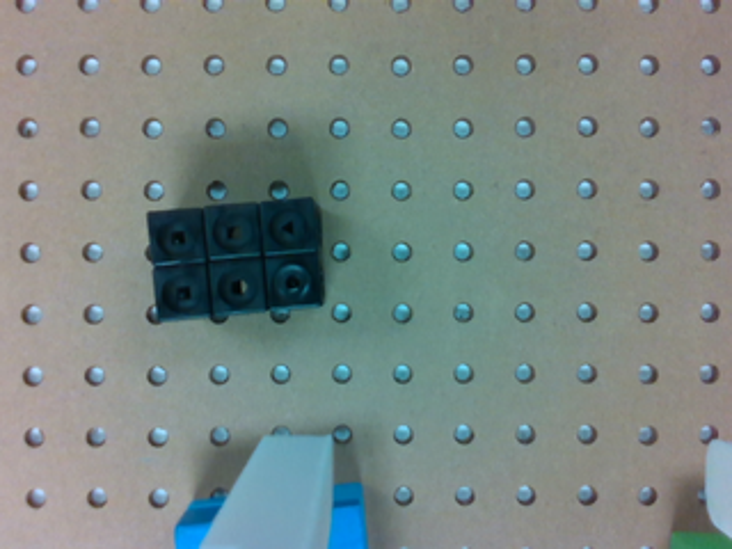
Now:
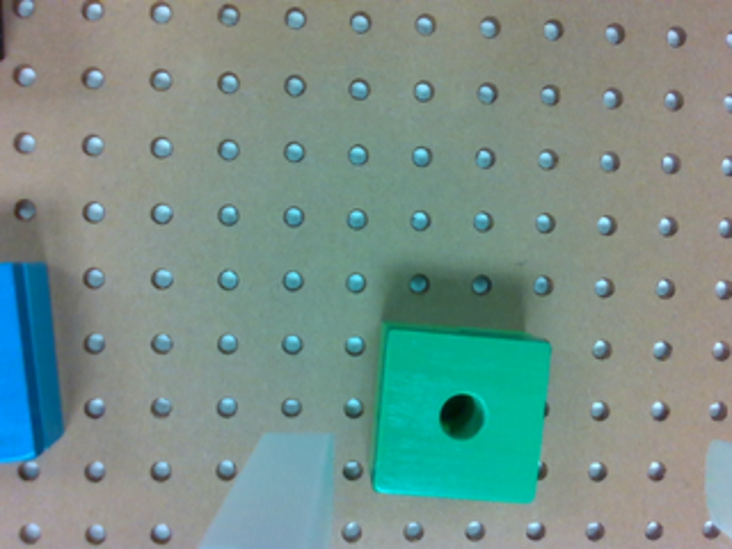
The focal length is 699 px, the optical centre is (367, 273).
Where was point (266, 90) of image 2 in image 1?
[559, 317]
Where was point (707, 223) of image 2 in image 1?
out of view
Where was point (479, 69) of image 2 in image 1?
out of view
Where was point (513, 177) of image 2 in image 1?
out of view
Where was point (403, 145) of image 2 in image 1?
[691, 363]
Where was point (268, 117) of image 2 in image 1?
[562, 342]
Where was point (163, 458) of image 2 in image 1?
out of view
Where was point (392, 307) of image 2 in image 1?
[682, 518]
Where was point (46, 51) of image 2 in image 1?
[362, 291]
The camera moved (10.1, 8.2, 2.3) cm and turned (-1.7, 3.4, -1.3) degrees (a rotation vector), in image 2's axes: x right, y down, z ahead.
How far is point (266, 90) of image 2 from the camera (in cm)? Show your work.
In image 1: (559, 317)
Lens distortion: small
With the camera's turn undone = (559, 317) rotated by (1.7, -3.4, 1.3) degrees = (514, 300)
Shift in x = 514 - 266 = 248 px
Pixels from centre = 514 - 367 = 147 px
Depth = (focal length · move right - pixels from centre · move ahead) / shift = (699 · 10.1 - 147 · 2.3) / 248 = (7059.9 - 338.1) / 248 = 6721.8 / 248 = 27.1 cm
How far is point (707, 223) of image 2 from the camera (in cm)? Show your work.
In image 1: out of view, so can't triangulate
Depth by eye ≈ 28.9 cm
